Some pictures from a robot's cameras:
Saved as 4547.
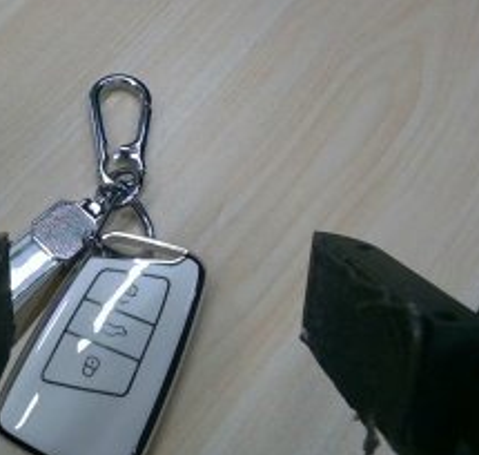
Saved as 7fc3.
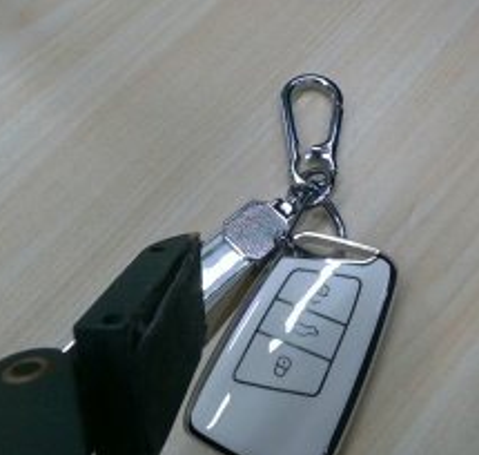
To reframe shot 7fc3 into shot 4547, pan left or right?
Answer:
Right
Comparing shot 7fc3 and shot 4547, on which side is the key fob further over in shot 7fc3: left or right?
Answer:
Right
